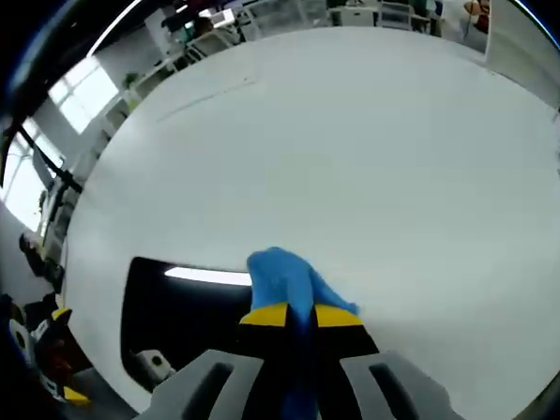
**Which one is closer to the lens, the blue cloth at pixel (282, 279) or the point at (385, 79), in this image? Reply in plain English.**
It looks like the blue cloth at pixel (282, 279) is nearer.

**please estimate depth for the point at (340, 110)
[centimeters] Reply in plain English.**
I'd estimate 22.8 cm.

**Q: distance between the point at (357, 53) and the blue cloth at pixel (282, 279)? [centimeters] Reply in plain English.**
Looks like 50.1 cm.

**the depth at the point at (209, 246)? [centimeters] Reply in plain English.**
It's about 18.0 cm away.

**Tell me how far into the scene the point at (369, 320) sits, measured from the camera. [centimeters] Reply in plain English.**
Around 11.5 cm.

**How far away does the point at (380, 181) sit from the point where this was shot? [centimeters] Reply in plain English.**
The point at (380, 181) sits about 16.5 cm away.

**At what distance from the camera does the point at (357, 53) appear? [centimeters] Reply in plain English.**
The depth is 33.2 cm.

